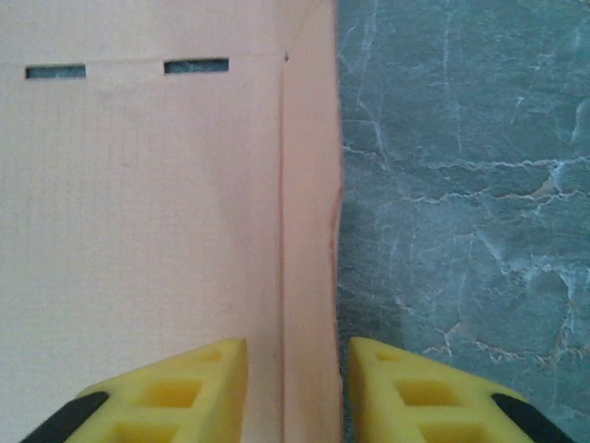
> How deep is the paper box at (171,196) relative to the fingertips, in the gripper's pointing direction? Roughly is fine.
0.03 m ahead.
> Give the lateral move that would center the gripper on the paper box. Roughly is fine.
That's 0.04 m left.
